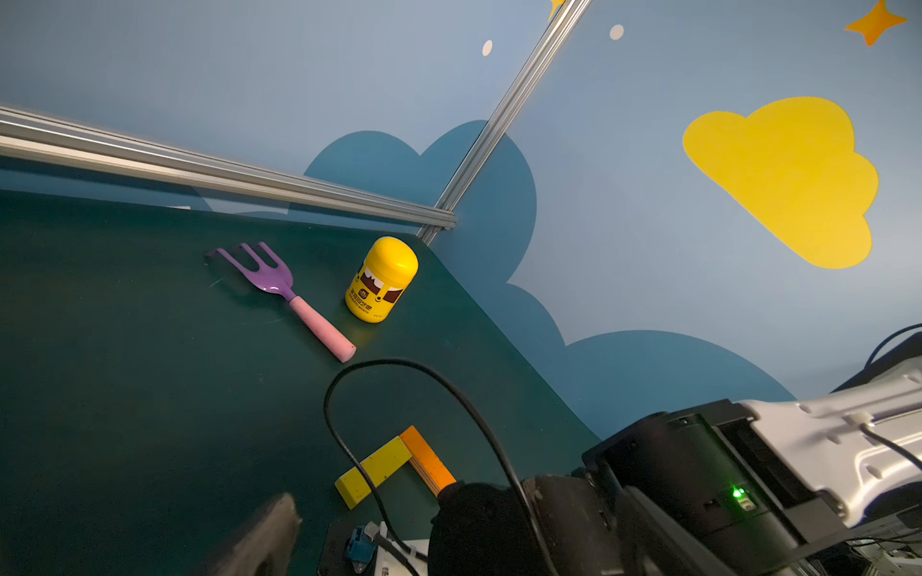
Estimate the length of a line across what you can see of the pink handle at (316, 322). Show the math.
Real size ~ 9.9 cm
Edges: (293, 299), (351, 357)
Apparent size = sqrt((351 - 293)**2 + (357 - 299)**2) = 82 px
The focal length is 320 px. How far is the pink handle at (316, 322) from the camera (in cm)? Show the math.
Distance from the camera = focal length * real size / apparent size = 320 * 9.9 / 82 = 38.6 cm
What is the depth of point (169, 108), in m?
0.353
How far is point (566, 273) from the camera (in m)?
0.716
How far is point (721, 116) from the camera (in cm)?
56.6
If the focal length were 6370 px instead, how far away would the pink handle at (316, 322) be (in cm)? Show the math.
Distance from the camera = focal length * real size / apparent size = 6370 * 9.9 / 82 = 769.1 cm
